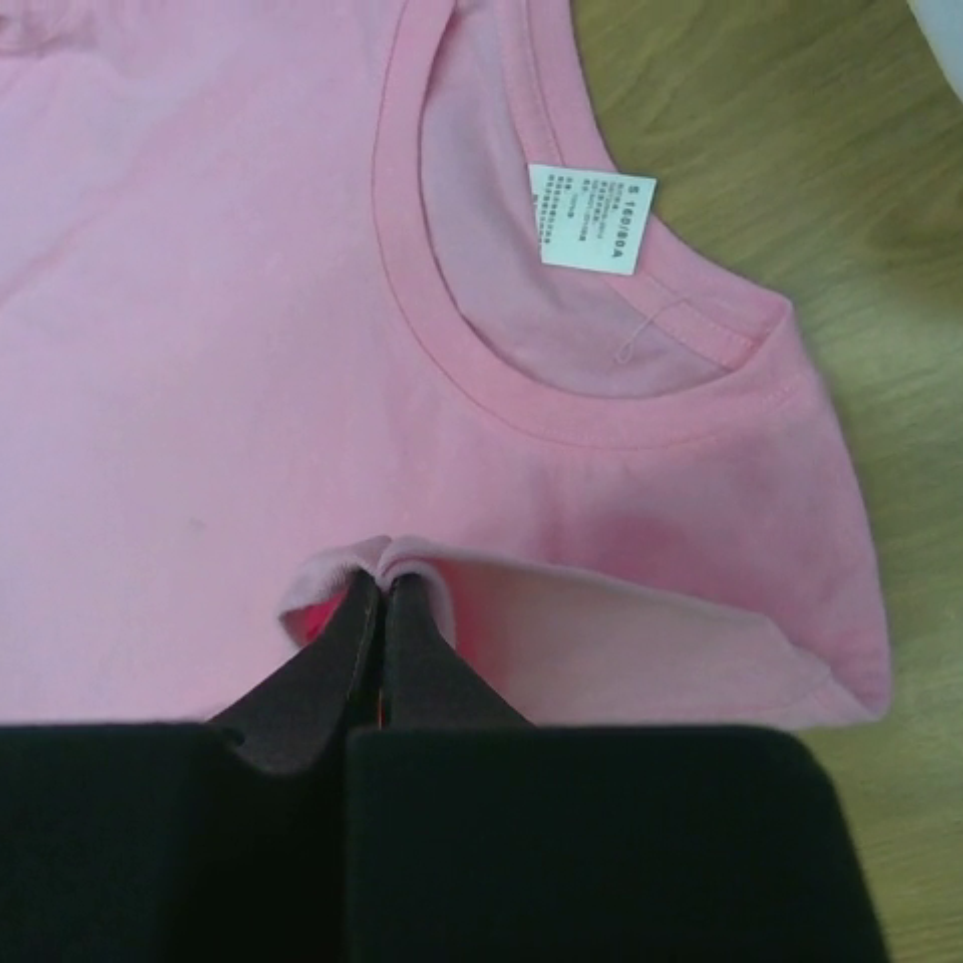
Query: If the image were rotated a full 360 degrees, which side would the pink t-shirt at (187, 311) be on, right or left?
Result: left
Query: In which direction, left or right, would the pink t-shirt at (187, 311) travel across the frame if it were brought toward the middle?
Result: right
